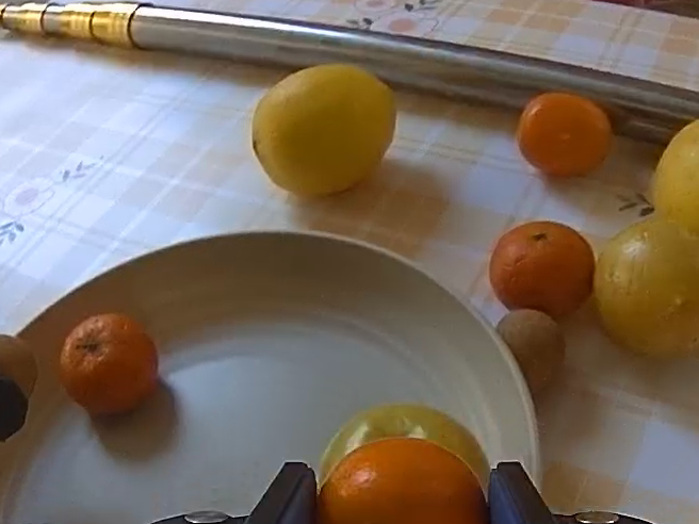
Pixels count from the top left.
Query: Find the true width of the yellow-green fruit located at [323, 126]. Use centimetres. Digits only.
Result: 6.0
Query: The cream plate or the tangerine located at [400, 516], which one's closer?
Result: tangerine
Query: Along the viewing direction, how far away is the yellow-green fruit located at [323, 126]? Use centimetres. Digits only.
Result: 31.5
